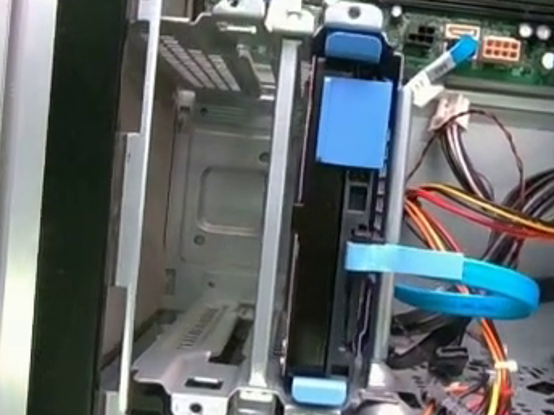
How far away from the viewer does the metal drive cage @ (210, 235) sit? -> 35.0 centimetres
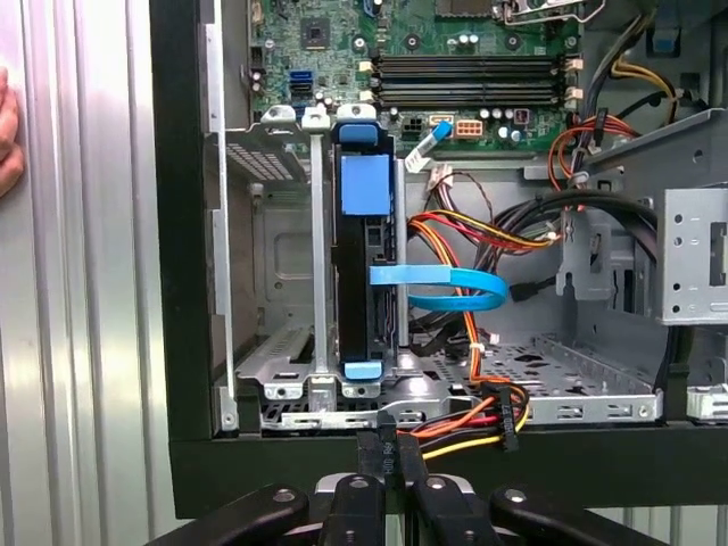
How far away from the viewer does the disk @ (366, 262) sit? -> 20.5 centimetres
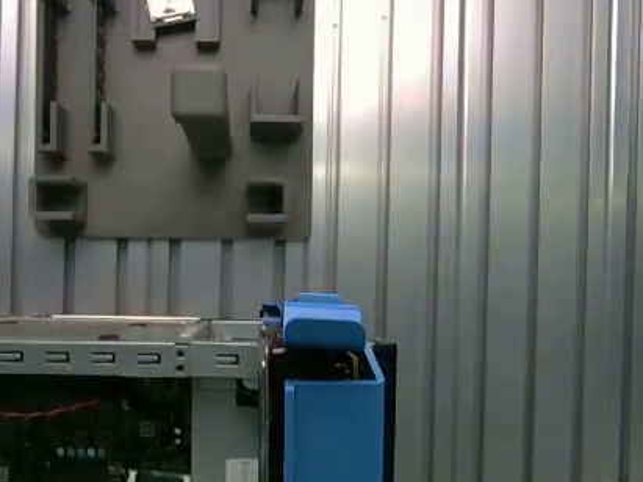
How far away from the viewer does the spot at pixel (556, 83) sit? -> 51.1 centimetres
